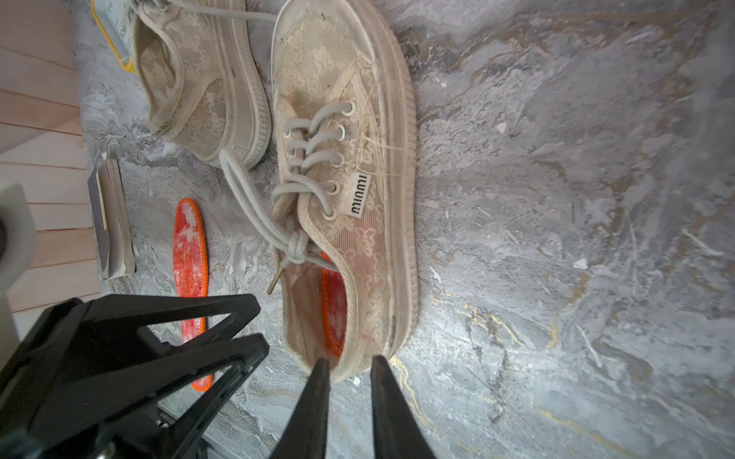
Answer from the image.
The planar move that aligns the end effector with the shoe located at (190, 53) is 131 mm to the left and 112 mm up.
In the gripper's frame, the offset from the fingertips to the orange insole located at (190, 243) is 211 mm to the left, 77 mm down and 222 mm forward.
